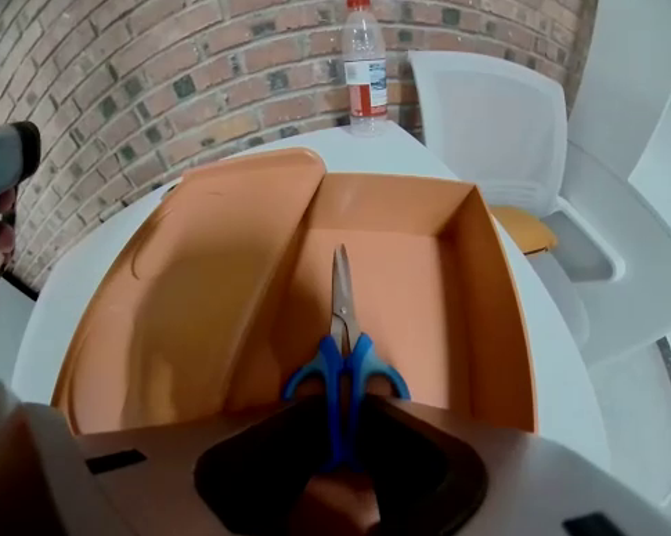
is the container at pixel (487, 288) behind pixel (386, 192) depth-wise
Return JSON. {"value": false}
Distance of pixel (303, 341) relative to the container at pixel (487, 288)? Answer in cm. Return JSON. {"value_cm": 12.2}
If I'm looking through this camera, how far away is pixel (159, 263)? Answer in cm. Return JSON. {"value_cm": 11.0}
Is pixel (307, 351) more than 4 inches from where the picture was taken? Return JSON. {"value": true}
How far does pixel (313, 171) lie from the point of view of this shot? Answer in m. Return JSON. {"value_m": 0.139}
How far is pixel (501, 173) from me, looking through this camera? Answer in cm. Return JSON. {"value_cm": 43.2}
